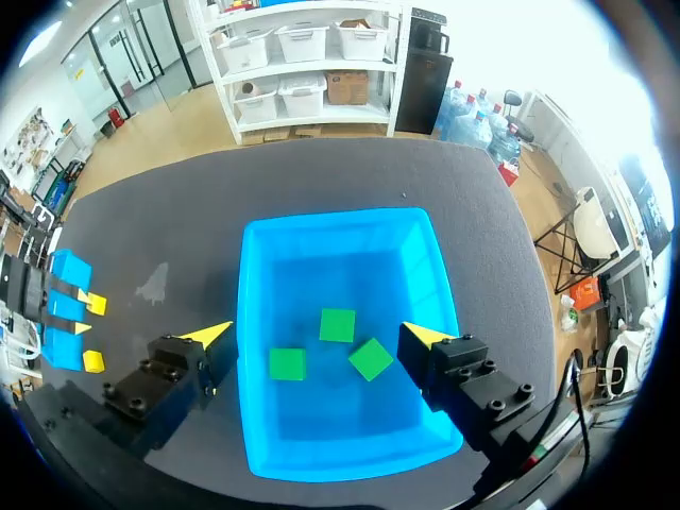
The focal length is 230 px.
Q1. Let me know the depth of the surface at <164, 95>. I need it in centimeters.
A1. 202.2

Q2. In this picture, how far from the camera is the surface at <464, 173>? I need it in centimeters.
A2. 30.8

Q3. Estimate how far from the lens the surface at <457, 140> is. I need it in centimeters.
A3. 111.3

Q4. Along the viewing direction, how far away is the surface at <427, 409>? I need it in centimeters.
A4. 15.9

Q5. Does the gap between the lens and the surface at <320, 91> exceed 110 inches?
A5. nope

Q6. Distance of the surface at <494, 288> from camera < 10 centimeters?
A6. nope

